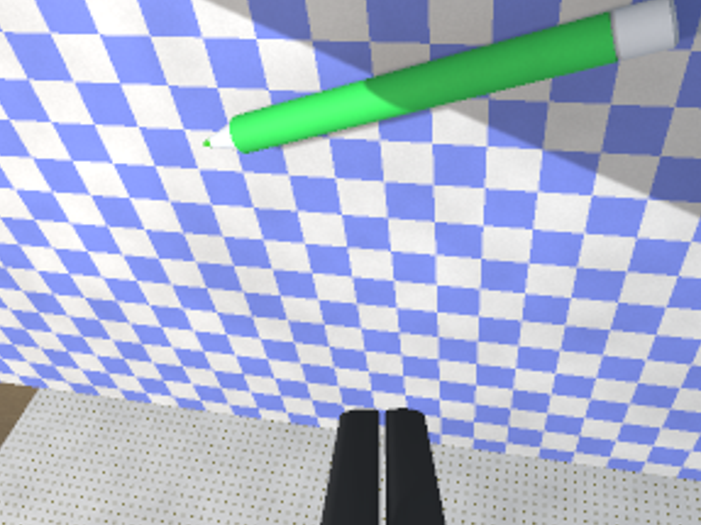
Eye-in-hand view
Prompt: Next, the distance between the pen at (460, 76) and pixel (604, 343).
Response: That's roughly 12.1 centimetres.

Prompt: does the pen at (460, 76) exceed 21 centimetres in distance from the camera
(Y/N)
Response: N

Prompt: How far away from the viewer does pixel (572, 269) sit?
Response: Maybe 19.9 centimetres.

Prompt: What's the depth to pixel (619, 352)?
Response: Pixel (619, 352) sits about 22.3 centimetres away.

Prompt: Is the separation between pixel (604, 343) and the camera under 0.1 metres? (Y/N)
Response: N

